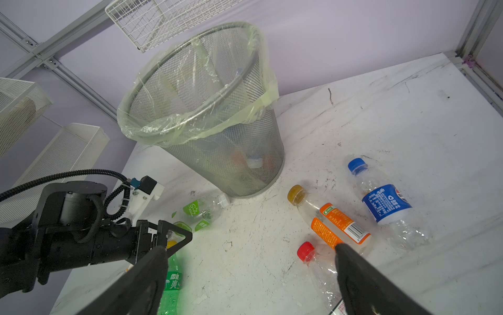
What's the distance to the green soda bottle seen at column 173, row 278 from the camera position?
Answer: about 37.4cm
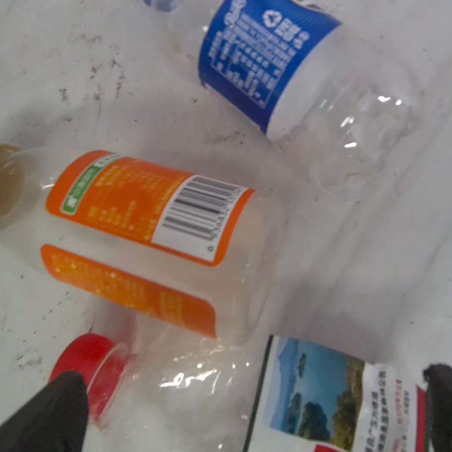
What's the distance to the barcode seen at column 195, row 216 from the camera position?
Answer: about 13.0cm
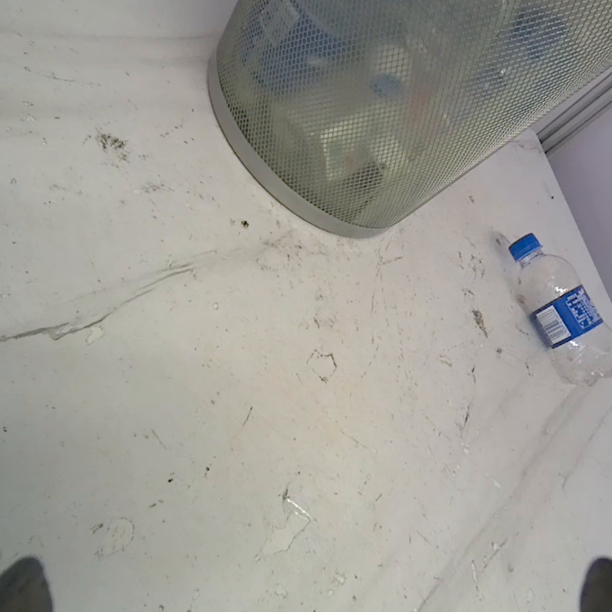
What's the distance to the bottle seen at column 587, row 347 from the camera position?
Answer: about 54.8cm
